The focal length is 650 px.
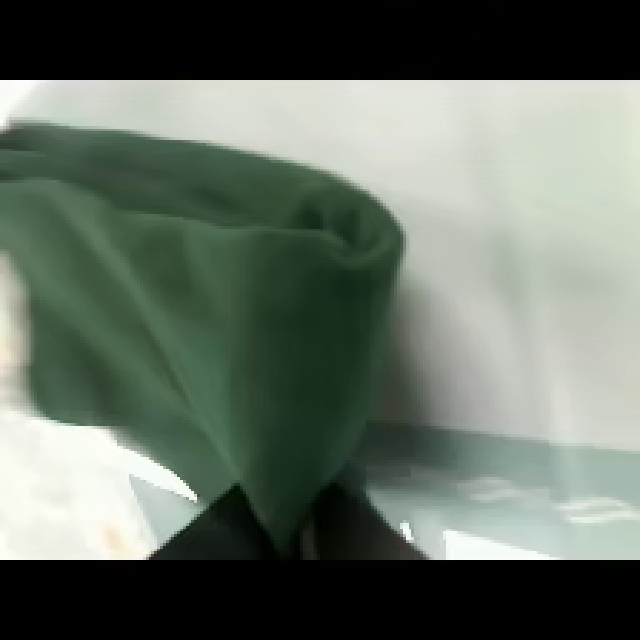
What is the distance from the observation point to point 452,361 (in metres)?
0.20

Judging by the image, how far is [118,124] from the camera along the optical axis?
0.29 meters

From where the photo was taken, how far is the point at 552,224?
0.16 m

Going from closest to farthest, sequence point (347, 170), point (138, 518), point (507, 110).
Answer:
point (507, 110), point (347, 170), point (138, 518)

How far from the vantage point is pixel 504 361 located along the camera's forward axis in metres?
0.19

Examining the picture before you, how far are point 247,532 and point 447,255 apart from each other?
9.7 centimetres

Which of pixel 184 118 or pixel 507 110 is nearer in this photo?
pixel 507 110

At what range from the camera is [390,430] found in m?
0.23

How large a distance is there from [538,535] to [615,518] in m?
0.03

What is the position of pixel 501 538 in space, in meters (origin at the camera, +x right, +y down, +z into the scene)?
(0.072, 0.059, 0.212)

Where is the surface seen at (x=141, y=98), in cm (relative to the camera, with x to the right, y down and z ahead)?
(-5.6, -10.5, 26.7)

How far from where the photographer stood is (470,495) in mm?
215

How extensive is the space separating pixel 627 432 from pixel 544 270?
4.7cm

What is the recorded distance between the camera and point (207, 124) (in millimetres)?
243

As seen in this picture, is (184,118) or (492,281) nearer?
(492,281)

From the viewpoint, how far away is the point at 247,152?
9.06 inches

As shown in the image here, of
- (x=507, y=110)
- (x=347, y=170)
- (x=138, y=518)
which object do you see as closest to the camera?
(x=507, y=110)

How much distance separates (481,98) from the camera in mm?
157

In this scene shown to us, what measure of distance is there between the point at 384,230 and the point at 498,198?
0.120 ft

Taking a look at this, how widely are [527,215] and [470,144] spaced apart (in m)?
0.02

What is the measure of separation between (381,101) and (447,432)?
0.10m

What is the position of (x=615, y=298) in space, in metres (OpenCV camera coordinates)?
(0.080, -0.014, 0.156)
